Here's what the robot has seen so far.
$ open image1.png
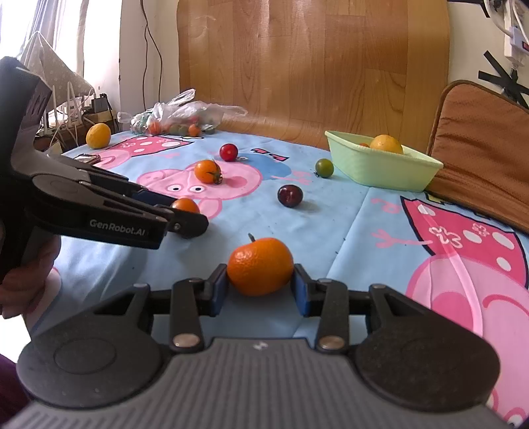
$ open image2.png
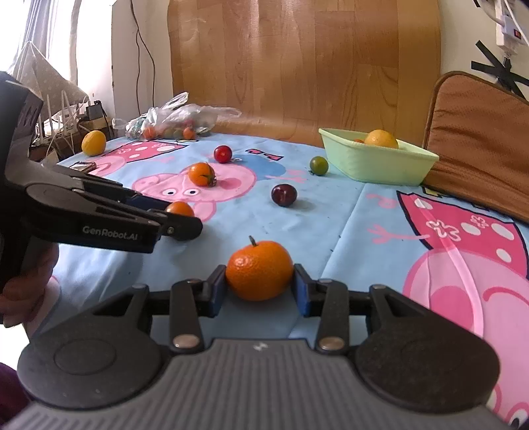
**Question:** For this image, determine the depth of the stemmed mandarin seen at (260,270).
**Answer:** 12.0 centimetres

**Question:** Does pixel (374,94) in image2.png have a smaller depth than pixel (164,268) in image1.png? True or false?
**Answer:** false

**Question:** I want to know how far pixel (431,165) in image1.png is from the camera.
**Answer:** 29.0 centimetres

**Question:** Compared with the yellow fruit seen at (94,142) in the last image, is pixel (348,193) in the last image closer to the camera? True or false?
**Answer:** true

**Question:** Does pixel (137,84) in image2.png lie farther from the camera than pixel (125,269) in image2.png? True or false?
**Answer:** true

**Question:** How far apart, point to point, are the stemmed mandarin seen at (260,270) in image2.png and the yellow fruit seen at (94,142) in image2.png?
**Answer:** 54.5 centimetres

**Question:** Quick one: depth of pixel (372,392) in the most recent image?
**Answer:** 3.8 centimetres

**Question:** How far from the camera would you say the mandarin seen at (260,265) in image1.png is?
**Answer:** 12.0 centimetres

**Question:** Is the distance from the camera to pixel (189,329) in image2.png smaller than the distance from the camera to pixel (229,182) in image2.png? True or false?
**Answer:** true

